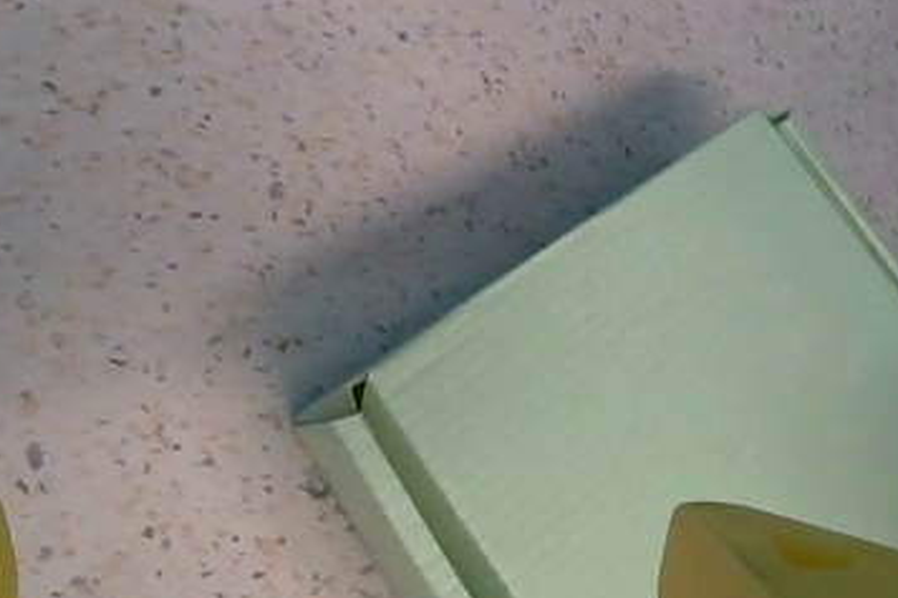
### how far forward must the claw go to be level with the paper box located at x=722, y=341
Measure in cm.
12.3 cm

